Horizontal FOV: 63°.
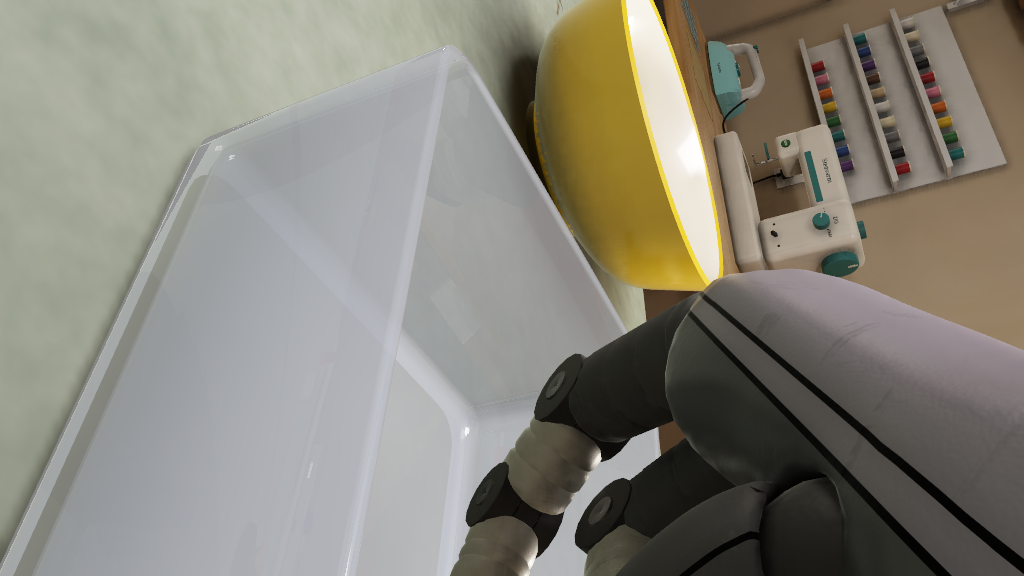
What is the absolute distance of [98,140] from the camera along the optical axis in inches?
5.82

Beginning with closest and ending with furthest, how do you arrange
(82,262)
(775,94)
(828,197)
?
(82,262), (828,197), (775,94)

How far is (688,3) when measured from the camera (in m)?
2.366

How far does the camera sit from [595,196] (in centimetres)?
33.4

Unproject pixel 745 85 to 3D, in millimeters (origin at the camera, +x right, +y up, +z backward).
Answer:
(734, 636, -2635)

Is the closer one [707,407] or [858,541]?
[858,541]

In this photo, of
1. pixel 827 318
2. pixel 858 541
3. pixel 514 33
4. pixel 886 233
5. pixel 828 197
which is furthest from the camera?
pixel 886 233

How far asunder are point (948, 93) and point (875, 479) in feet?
8.462

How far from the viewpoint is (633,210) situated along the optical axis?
0.329 m

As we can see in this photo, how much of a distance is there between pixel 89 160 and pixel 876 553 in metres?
0.136

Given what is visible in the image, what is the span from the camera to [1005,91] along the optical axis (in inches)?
88.22

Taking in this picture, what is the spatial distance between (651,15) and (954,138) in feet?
6.901

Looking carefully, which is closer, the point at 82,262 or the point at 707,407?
the point at 707,407

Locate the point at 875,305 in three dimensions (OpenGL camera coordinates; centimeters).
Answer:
(4.2, -0.2, -9.7)

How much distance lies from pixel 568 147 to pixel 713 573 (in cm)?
27.2

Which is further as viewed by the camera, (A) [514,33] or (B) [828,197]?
(B) [828,197]

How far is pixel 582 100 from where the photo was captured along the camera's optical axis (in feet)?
1.075

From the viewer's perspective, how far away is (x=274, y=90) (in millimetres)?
202

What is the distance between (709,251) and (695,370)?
0.323 meters

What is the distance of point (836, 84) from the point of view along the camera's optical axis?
2.475 m

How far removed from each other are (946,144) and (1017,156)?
6.56 inches

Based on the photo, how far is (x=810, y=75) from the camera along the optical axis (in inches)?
97.23

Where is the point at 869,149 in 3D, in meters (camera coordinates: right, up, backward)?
(0.990, 0.384, -2.323)
